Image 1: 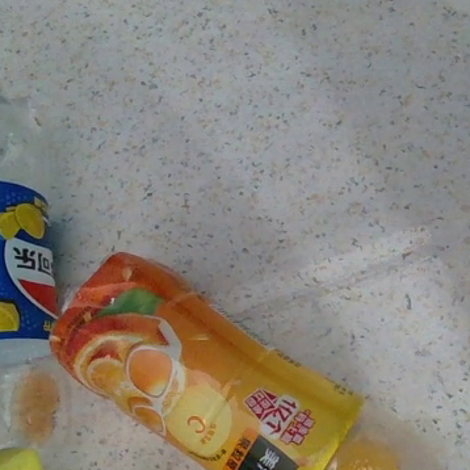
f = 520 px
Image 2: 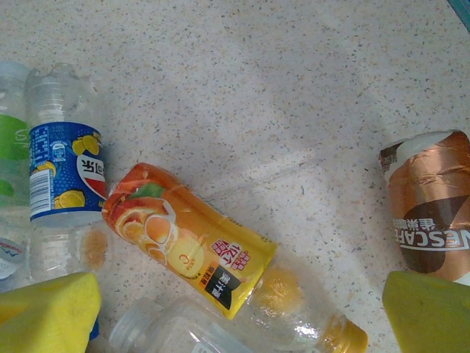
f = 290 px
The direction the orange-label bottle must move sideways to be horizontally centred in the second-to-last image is right.
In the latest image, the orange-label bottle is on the left.
